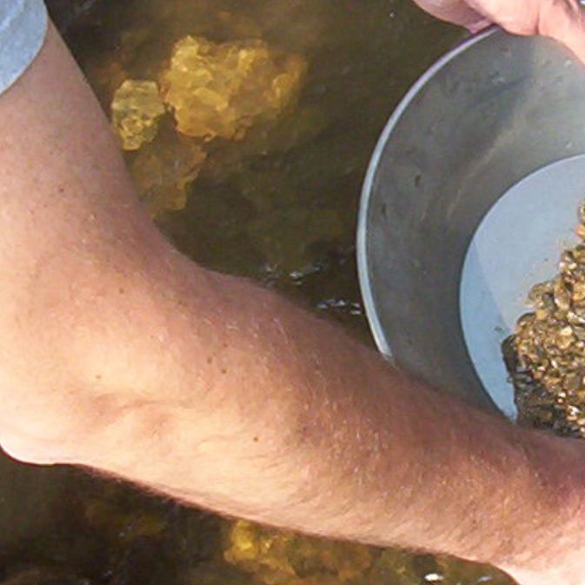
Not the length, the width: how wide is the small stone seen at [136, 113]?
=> Approximately 0.04 metres
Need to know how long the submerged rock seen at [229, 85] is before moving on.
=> Approximately 0.10 metres
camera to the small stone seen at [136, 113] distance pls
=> Approximately 1.23 metres
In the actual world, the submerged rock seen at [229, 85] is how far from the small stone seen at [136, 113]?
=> Approximately 0.07 metres
